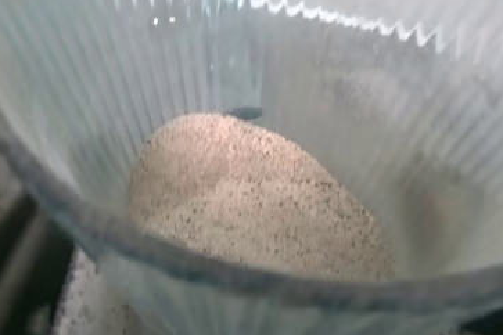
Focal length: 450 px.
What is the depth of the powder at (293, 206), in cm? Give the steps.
Actual size ~ 8.2 cm
Opposite edges: (136, 162), (380, 231)
Size in the image = sqrt((380 - 136)**2 + (231 - 162)**2) = 254 px
Distance from the camera = focal length * actual size / size in the image = 450 * 8.2 / 254 = 14.5 cm
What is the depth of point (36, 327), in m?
0.078
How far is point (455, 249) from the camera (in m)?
0.102
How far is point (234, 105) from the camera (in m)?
0.159
